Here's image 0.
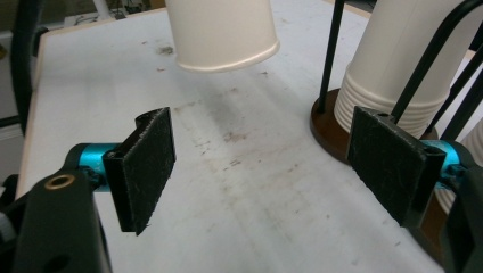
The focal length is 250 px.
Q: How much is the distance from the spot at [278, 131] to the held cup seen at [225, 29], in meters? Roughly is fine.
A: Approximately 0.11 m
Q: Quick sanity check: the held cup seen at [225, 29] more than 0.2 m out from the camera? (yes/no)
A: No
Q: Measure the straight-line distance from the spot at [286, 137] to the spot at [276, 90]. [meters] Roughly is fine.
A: Approximately 0.08 m
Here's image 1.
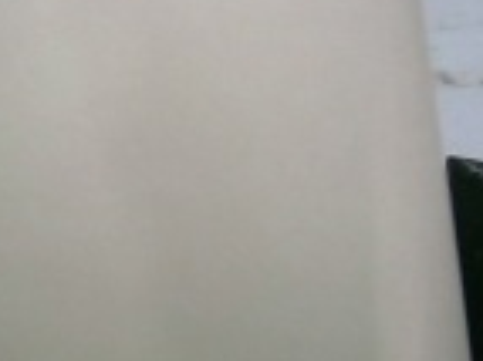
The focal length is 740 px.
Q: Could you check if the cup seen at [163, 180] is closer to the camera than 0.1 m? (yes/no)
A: Yes
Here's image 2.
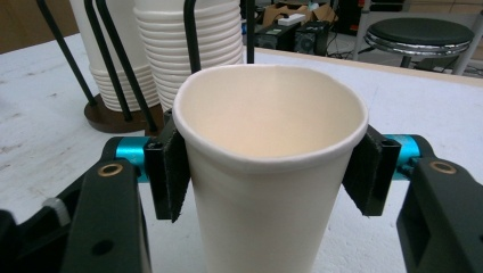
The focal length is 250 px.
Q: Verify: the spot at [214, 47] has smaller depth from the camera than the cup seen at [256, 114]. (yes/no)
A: No
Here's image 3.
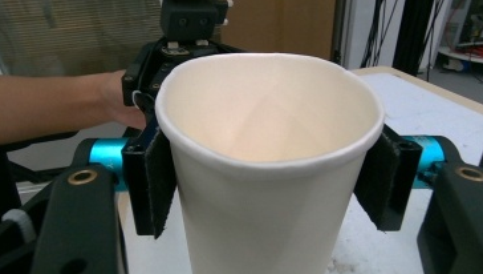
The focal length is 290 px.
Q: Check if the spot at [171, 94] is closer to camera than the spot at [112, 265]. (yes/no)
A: No
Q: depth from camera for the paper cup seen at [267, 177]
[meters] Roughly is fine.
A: Approximately 0.06 m
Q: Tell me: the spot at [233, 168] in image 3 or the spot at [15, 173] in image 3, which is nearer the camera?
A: The spot at [233, 168] in image 3
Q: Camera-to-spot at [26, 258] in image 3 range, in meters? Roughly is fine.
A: Approximately 0.06 m
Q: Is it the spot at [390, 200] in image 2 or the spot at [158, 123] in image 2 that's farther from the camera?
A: The spot at [158, 123] in image 2
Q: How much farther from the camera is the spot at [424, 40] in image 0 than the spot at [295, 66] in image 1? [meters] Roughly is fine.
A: 0.07 m
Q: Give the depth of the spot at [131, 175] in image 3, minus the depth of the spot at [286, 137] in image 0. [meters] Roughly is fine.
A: -0.15 m
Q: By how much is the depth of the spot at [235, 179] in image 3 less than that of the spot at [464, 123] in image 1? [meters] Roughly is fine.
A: 0.29 m
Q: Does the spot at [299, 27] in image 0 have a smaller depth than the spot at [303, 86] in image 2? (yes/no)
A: No
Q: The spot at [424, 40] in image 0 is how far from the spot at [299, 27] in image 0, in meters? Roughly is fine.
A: Approximately 0.29 m
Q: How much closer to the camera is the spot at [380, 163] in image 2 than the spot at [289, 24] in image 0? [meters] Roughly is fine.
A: 0.34 m
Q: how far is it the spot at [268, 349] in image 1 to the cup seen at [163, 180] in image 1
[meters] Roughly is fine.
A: Approximately 0.02 m
